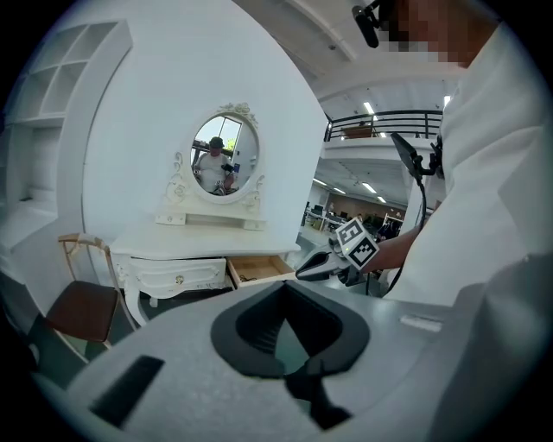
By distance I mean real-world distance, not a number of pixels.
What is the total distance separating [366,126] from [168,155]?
4.315 meters

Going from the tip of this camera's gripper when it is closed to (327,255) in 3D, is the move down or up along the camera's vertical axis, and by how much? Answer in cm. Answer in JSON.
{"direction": "down", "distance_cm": 3.5}

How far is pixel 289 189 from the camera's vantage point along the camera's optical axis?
4.181 feet

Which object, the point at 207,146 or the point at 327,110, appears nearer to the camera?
the point at 207,146

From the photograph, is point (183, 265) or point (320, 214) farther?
point (320, 214)

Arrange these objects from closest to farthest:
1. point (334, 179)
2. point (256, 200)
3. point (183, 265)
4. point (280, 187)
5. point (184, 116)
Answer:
1. point (183, 265)
2. point (184, 116)
3. point (256, 200)
4. point (280, 187)
5. point (334, 179)

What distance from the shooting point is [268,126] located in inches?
36.53

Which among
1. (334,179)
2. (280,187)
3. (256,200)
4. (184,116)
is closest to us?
(184,116)

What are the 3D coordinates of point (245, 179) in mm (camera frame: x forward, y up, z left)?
(984, 319, 271)

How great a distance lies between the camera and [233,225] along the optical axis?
3.113 feet

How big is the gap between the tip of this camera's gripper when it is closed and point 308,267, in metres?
0.234

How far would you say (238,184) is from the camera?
955mm

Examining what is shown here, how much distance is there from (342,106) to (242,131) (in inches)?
158.97

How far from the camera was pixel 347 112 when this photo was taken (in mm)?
3008

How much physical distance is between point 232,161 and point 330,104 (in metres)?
4.224

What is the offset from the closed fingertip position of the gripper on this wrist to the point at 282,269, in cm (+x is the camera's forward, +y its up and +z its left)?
(65.3, -24.9, -0.4)

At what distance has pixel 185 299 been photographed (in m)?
0.941

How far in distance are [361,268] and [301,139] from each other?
131.9cm

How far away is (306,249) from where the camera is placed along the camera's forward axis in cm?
308.8

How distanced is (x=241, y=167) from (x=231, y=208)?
32.3cm

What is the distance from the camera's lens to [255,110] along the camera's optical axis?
0.812m

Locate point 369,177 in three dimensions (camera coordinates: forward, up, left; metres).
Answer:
(4.065, 1.561, -3.231)

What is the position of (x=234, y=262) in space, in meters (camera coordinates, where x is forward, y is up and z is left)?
(0.715, -0.249, 0.266)

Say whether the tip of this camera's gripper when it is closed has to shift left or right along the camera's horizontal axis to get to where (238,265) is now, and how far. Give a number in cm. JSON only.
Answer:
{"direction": "left", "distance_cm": 24.6}

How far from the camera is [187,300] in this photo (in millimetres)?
937

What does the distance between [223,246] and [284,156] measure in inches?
36.77

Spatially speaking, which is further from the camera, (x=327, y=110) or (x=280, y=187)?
(x=327, y=110)
